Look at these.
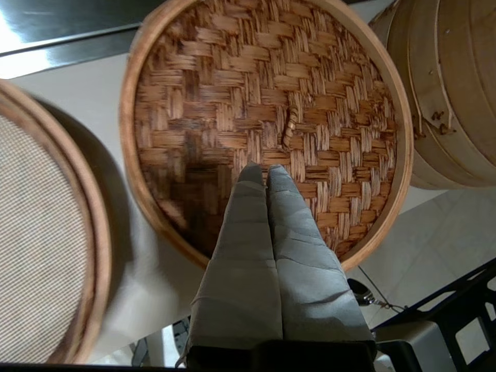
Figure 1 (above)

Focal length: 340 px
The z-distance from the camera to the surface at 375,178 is 30.5 centimetres.
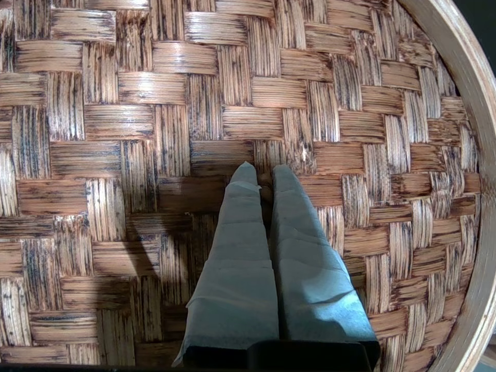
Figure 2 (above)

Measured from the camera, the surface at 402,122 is 16.1 centimetres away.
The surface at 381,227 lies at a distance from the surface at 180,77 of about 11.3 centimetres.
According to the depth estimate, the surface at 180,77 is 14.1 centimetres from the camera.
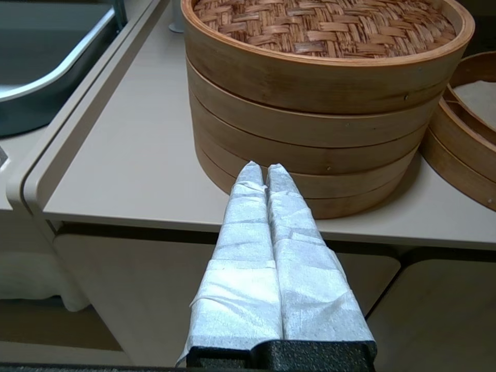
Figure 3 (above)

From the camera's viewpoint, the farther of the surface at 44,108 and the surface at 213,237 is the surface at 44,108.
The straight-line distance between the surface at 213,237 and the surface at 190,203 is 4.6 centimetres.
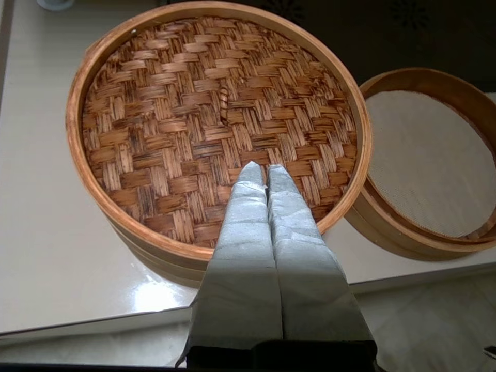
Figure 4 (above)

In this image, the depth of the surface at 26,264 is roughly 35.5 centimetres.
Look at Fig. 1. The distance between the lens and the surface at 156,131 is 24.8 centimetres.
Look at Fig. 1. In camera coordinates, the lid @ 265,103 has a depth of 28.1 centimetres.
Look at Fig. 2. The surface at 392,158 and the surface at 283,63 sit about 6.8 centimetres from each other.
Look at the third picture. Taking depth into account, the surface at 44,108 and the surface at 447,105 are 47.3 centimetres apart.
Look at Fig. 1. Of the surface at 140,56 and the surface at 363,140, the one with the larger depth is the surface at 363,140.
